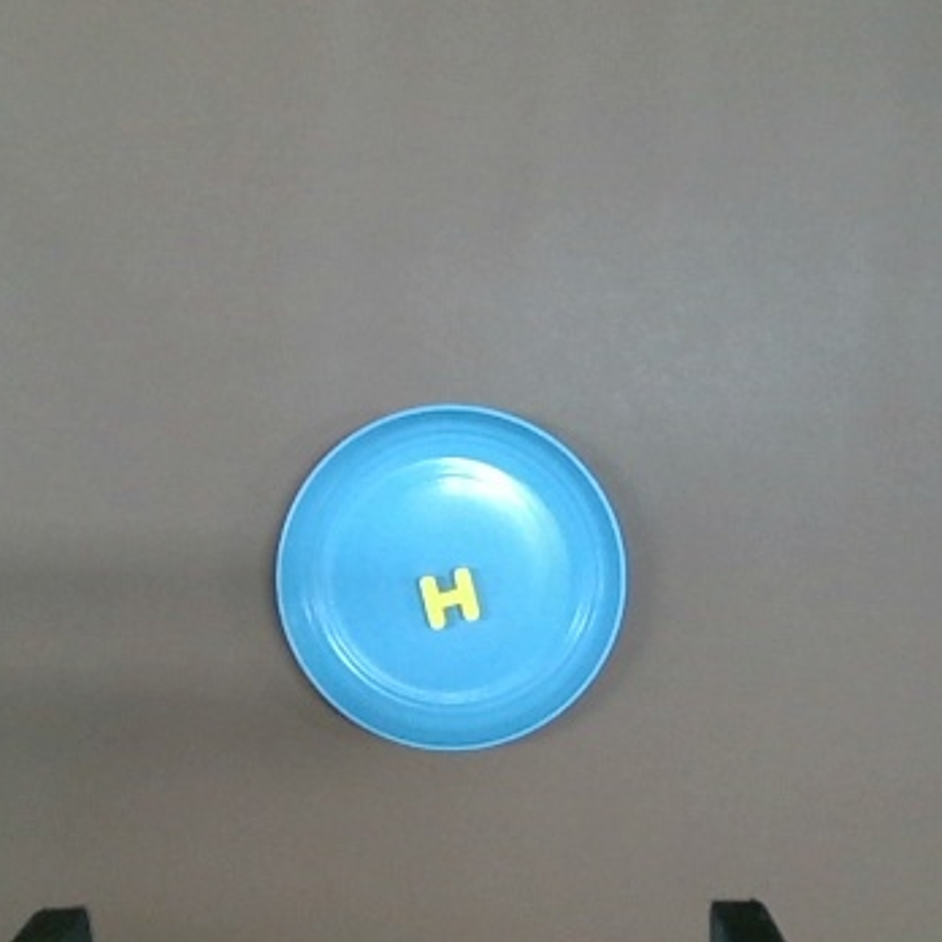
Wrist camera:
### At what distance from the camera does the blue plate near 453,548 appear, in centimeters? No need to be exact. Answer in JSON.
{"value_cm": 61}

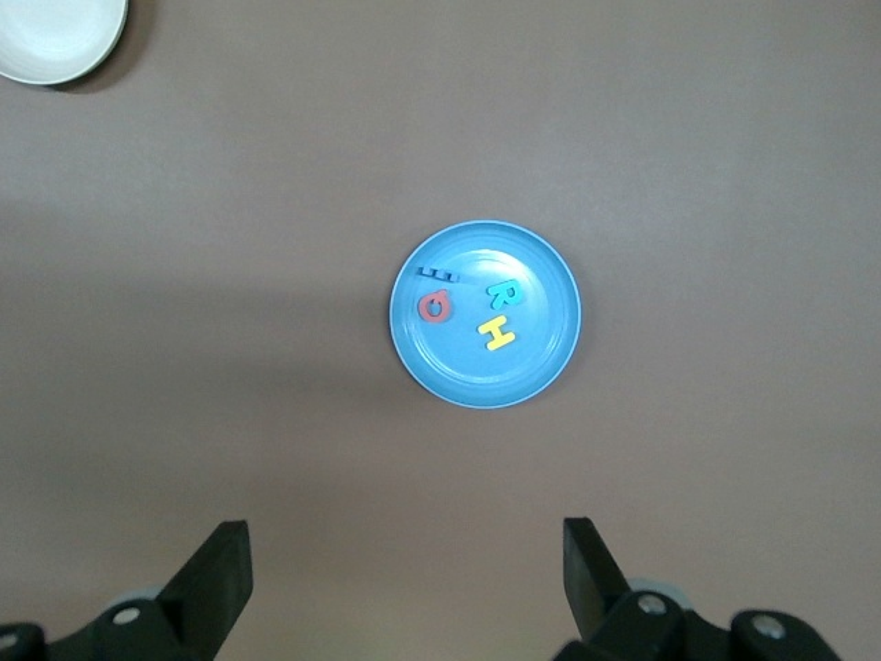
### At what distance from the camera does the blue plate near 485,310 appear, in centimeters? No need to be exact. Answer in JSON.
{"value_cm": 57}

